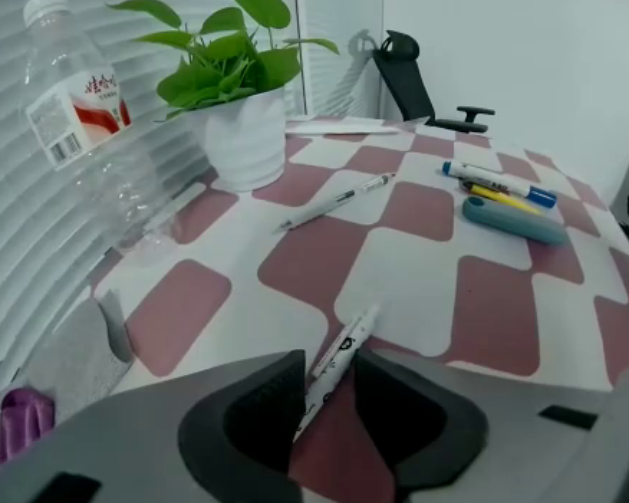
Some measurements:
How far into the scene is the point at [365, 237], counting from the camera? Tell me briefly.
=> Roughly 17.1 centimeters.
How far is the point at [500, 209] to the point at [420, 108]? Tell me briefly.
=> Somewhere around 131.6 centimeters.
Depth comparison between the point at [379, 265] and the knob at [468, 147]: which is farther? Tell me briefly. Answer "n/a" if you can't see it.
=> n/a
